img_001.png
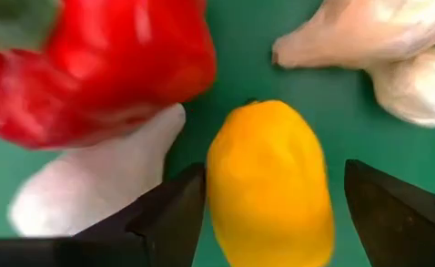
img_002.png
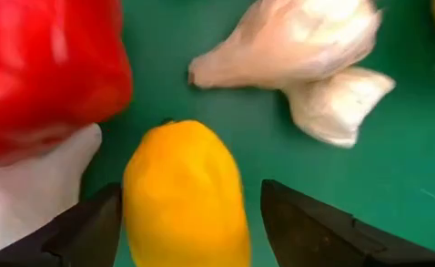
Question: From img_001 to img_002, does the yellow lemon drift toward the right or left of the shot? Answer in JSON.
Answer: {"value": "left"}

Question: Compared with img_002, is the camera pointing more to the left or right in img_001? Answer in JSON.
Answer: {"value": "left"}

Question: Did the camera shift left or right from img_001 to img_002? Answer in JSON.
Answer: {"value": "right"}

